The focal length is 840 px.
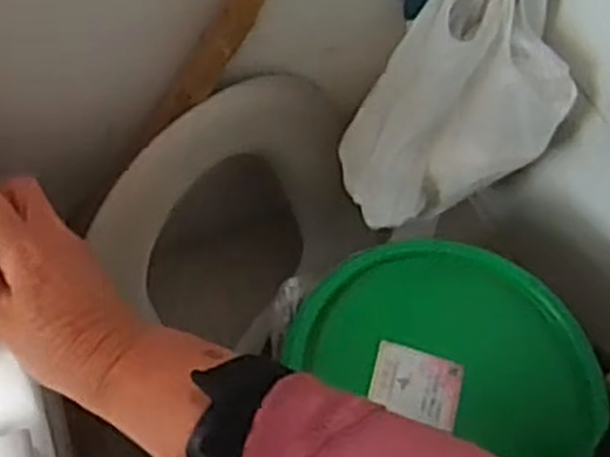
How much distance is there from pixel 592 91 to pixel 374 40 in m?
0.205

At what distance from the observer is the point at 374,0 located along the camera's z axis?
2.518ft

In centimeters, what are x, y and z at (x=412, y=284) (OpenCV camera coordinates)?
(9.0, 4.4, 75.7)

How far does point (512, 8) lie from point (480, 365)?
303 millimetres

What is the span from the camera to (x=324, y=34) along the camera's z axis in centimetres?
81.5

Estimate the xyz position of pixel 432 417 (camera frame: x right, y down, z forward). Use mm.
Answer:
(101, 150, 737)

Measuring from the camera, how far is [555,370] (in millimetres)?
754

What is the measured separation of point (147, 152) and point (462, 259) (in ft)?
0.946

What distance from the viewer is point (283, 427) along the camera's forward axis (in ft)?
1.301

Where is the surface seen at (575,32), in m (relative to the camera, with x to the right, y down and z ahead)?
(0.246, -0.183, 0.782)

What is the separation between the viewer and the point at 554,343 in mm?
754

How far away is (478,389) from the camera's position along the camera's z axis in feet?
2.486

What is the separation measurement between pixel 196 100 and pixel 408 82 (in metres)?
0.186

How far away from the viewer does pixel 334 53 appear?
2.703 ft

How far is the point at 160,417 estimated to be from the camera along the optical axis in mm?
427

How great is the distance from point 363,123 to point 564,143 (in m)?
0.215

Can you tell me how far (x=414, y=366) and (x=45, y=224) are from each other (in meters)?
0.384

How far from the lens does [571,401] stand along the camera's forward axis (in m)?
0.750
